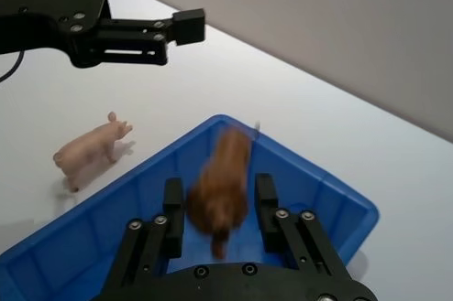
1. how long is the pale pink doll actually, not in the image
Approx. 87 mm.
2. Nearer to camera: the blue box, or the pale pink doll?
The blue box.
